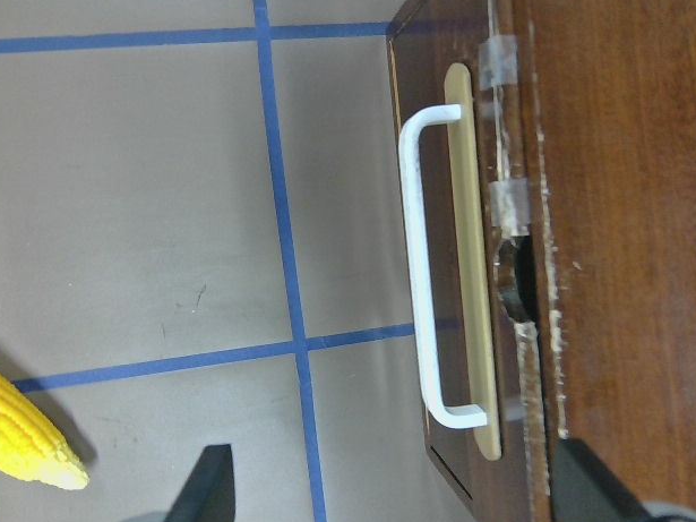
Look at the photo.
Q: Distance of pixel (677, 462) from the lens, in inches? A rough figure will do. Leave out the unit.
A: 9
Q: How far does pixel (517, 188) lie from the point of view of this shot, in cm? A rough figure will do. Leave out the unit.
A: 23
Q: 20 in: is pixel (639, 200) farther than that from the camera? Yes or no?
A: no
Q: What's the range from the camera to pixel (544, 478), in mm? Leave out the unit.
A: 239
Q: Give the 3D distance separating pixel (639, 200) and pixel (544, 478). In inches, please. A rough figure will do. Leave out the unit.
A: 5
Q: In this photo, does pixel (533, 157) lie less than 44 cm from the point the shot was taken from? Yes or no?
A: yes
